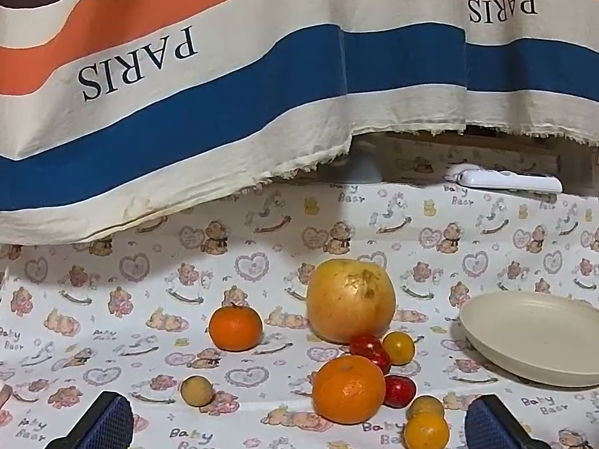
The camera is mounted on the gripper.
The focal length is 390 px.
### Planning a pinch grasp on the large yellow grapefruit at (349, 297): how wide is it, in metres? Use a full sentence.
The true width of the large yellow grapefruit at (349, 297) is 0.084 metres.

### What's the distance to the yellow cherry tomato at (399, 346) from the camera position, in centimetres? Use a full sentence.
Relative to the camera, the yellow cherry tomato at (399, 346) sits at a depth of 32.8 centimetres.

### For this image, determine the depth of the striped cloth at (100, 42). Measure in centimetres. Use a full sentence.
Looking through the camera, the striped cloth at (100, 42) is about 29.3 centimetres away.

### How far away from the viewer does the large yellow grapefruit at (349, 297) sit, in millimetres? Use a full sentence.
The range from the camera to the large yellow grapefruit at (349, 297) is 349 millimetres.

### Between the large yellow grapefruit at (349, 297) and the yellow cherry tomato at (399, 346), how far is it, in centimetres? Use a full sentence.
distance from the yellow cherry tomato at (399, 346) to the large yellow grapefruit at (349, 297) is roughly 6.3 centimetres

